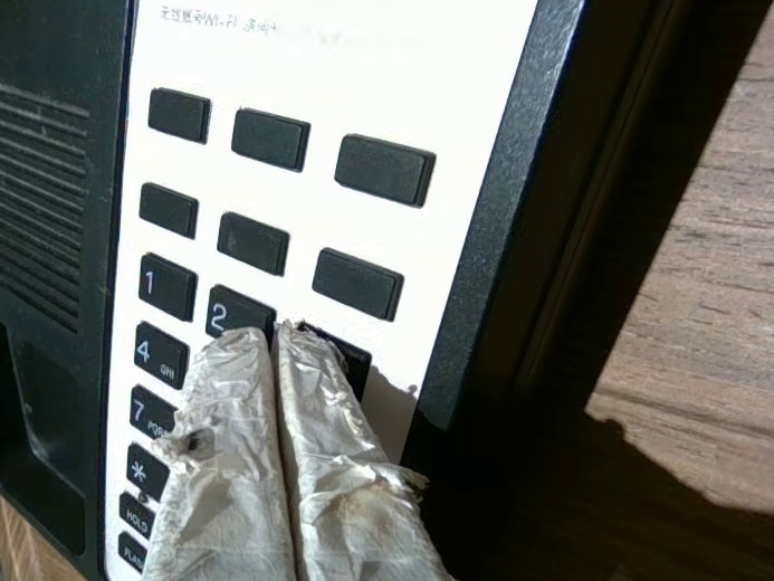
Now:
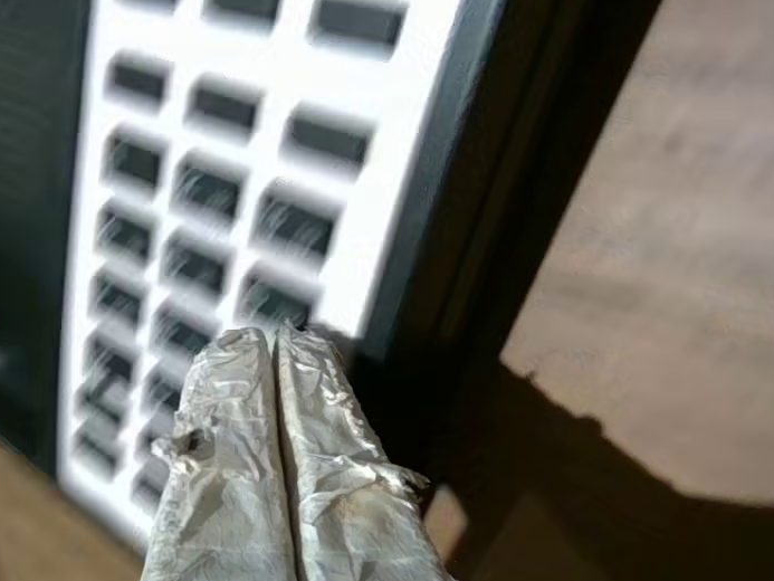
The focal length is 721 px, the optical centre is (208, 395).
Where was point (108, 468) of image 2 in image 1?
out of view
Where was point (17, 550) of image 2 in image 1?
out of view
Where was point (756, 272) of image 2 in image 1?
out of view
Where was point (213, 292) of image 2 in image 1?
hidden
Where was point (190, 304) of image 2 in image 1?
hidden
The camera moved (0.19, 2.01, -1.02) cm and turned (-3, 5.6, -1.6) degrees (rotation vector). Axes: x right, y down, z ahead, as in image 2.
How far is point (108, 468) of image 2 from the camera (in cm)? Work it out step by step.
In image 1: out of view, so can't triangulate
Depth: about 18.2 cm
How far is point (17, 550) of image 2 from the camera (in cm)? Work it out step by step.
In image 1: out of view, so can't triangulate
Depth: about 27.7 cm
